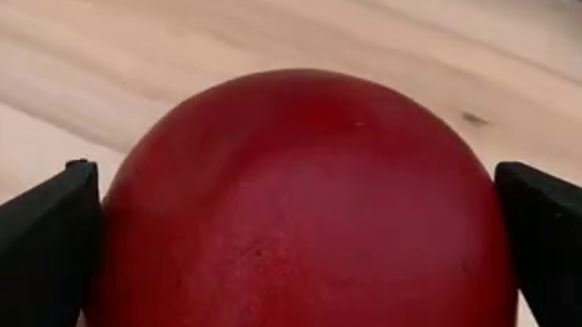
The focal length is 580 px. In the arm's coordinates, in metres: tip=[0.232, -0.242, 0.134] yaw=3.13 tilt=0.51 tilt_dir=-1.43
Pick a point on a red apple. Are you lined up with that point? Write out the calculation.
Red apple: pixel (301, 244)
Going straight down, the gripper lands at: (304, 183)
Offset right in the image: about -0.001 m
Offset up in the image: about -0.007 m
Image right, in the arm's axes = (cos(yaw), sin(yaw)) = (cos(3.13), sin(3.13)) = (-1.000, 0.012)
Image up, in the arm's axes = (-sin(yaw), cos(yaw)) = (-0.012, -1.000)
Move = offset right * image right + offset up * image up = -0.001 * (-1.000, 0.012) + (-0.007) * (-0.012, -1.000) = (0.001, 0.007) m
Target = tip + move = (0.232, -0.242) + (0.001, 0.007) = (0.233, -0.235) m
Length of the move = sqrt(0.001^2 + 0.007^2) = 0.007 m
Lined up (within 0.02 m)? 0.007 < 0.02, so yes
